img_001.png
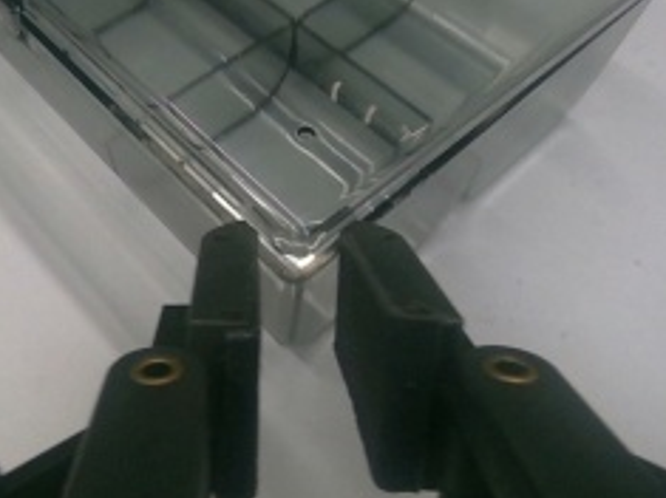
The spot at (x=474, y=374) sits 7.1 cm from the camera.
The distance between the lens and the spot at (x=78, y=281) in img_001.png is 14.5 cm.
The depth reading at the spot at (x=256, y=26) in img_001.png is 17.8 cm.
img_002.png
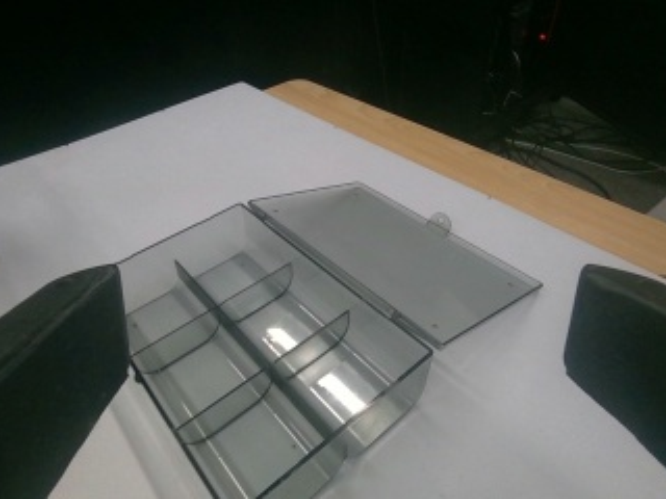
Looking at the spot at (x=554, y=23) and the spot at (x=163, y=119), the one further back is the spot at (x=554, y=23).
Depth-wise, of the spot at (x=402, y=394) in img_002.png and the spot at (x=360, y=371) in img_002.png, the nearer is the spot at (x=402, y=394) in img_002.png.
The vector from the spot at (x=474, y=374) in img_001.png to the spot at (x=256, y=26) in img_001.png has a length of 13.8 cm.
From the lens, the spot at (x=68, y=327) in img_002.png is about 6.6 cm away.
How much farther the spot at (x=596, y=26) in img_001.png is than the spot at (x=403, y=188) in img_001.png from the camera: 4.0 cm.
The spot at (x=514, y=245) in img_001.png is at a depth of 16.8 cm.
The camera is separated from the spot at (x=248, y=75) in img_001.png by 18.1 cm.
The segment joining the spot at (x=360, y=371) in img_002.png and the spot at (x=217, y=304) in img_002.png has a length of 9.9 cm.
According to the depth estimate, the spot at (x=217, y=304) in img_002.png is 28.5 cm from the camera.
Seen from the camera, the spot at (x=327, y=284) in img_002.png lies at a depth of 28.5 cm.
